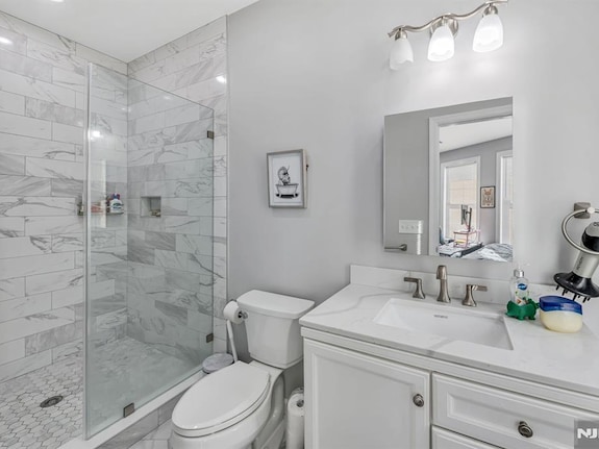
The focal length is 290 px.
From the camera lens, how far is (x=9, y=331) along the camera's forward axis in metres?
2.01

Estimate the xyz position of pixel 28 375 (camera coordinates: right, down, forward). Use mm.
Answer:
(-1904, 1064, 2063)

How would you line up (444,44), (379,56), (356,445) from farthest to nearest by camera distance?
(379,56) → (444,44) → (356,445)

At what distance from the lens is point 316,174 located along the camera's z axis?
1.63m

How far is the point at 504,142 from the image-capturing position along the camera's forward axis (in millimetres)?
1164

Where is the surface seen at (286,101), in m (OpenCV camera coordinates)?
(-0.07, -0.74, 1.73)

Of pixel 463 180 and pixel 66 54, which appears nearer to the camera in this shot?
pixel 463 180

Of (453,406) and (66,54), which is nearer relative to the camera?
(453,406)

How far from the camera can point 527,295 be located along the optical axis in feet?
3.52

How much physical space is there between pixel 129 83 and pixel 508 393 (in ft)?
7.31

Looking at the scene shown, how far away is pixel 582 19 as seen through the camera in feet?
3.44

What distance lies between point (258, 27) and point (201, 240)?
4.80ft

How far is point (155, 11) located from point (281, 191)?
1506 mm

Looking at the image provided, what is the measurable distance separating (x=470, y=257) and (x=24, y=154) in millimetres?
2903

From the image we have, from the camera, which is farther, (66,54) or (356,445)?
(66,54)

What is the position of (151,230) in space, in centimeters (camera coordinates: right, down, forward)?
(-97, 4, 190)

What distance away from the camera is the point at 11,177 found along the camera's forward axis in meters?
2.02

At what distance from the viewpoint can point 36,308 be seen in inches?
83.9

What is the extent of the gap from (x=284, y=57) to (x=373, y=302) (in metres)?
1.50

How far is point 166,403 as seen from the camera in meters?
1.71

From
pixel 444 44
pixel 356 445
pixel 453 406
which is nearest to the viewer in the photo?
pixel 453 406

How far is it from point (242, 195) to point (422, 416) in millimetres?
1539

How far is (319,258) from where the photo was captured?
164cm
